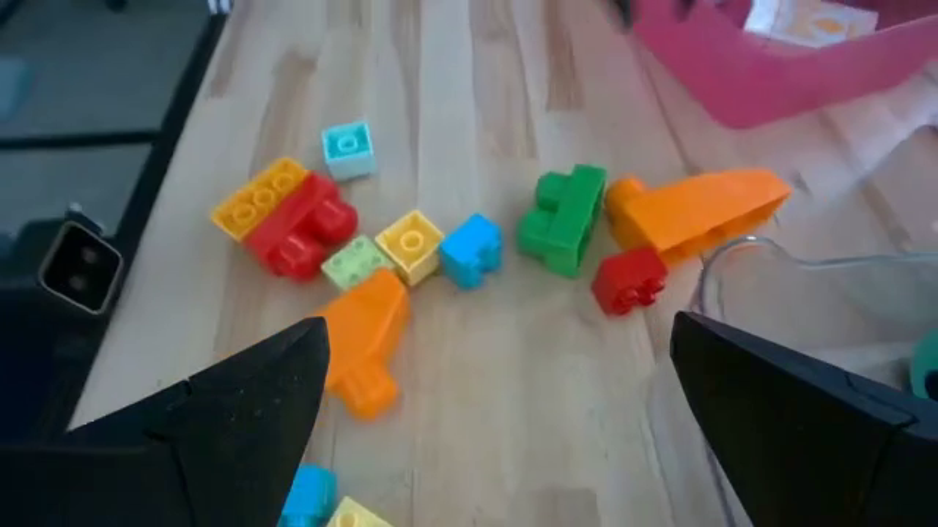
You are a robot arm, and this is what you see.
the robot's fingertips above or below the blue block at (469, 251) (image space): below
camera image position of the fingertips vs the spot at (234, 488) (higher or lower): higher
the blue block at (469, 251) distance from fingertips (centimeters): 15.8
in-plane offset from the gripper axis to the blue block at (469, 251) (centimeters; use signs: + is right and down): (-1.0, 3.2)
